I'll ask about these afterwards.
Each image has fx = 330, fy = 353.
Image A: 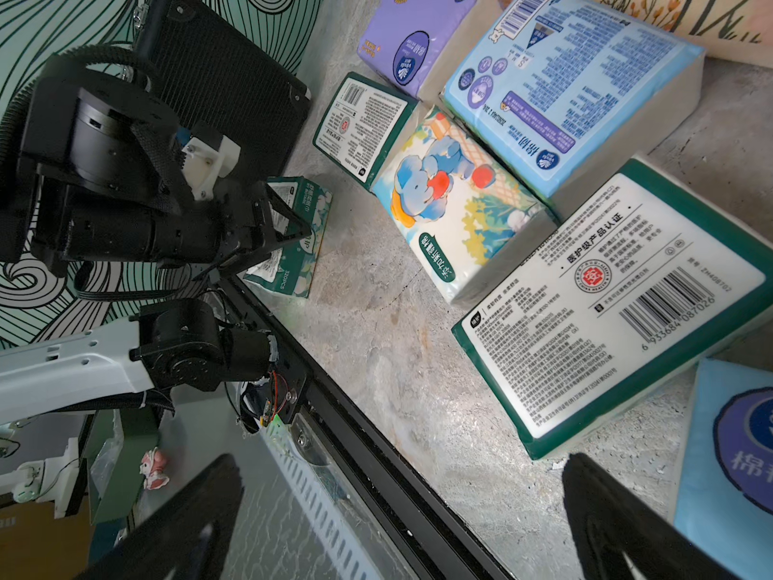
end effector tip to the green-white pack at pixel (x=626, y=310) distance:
143 millimeters
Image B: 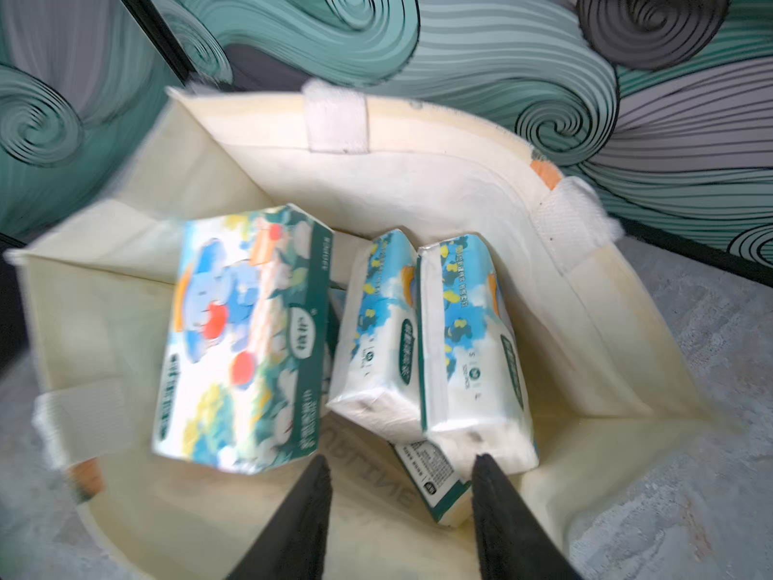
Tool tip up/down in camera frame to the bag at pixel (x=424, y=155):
Up
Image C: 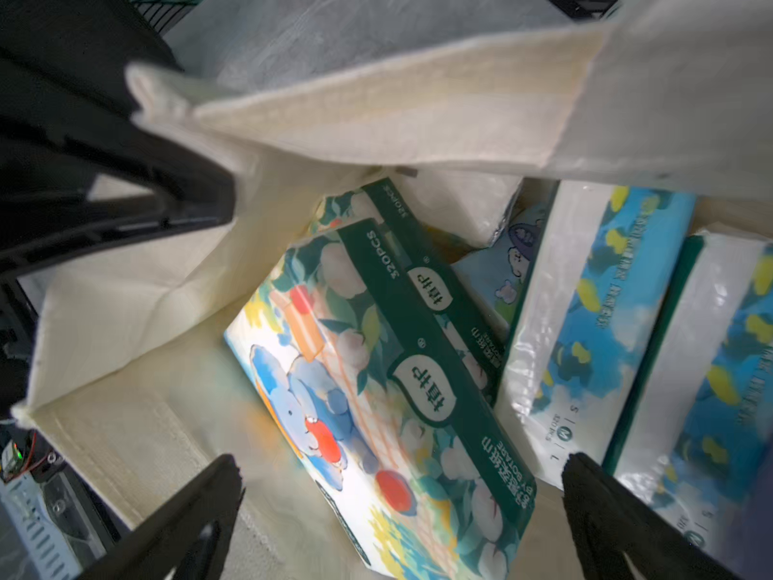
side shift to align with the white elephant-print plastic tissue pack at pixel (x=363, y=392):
Left by 13 millimeters
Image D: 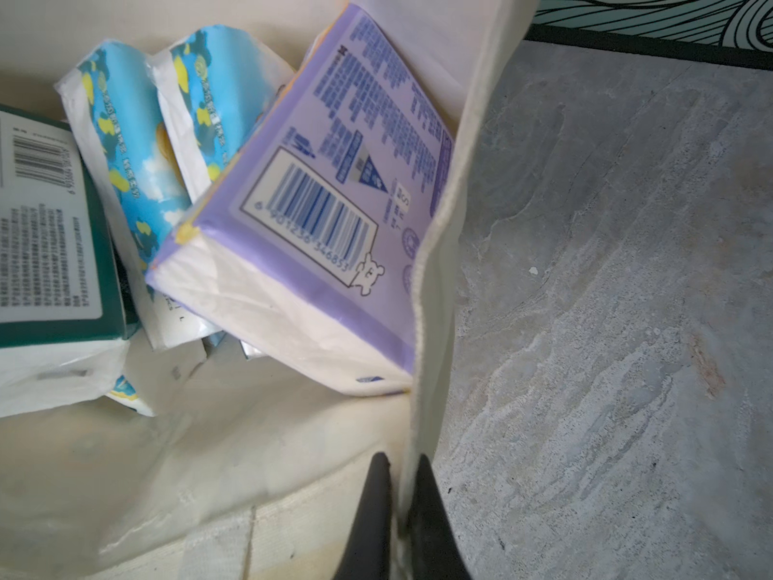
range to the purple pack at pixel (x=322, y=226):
105 millimeters
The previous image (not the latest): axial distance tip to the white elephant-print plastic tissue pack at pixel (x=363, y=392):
34 millimeters
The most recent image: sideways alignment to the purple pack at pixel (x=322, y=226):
Left by 24 millimeters
